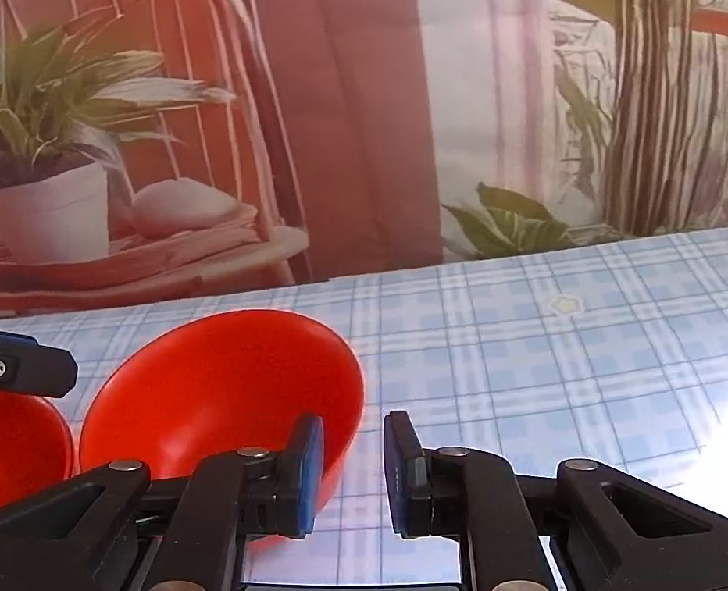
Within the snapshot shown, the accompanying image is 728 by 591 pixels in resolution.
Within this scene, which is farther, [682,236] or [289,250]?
[289,250]

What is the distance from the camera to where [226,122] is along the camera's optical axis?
0.428m

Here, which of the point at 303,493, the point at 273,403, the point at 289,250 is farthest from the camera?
the point at 289,250

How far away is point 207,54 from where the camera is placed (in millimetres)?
389

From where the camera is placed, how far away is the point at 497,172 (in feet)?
1.503

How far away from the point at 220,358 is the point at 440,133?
262 millimetres

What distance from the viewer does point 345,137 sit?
0.444 metres

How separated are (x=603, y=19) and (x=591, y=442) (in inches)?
12.07

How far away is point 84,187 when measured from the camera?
0.448m

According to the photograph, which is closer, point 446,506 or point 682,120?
point 446,506

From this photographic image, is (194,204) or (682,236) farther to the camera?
(194,204)

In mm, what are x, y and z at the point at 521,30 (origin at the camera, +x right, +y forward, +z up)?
(115, 383, 191)

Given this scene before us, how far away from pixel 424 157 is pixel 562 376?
236mm

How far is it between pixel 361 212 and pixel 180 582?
442 mm

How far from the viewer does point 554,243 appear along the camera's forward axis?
1.617ft

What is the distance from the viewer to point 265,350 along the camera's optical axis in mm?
262

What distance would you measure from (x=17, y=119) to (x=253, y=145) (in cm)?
20.3

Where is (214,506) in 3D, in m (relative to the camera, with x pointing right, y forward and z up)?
(-0.021, 0.076, -0.029)

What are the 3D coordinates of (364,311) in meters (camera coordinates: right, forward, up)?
(0.000, 0.344, -0.009)

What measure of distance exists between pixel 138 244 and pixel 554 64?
1.223ft

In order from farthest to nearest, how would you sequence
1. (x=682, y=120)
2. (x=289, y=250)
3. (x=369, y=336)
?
(x=289, y=250), (x=682, y=120), (x=369, y=336)

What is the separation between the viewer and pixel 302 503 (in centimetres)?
9.4

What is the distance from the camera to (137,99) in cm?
40.6
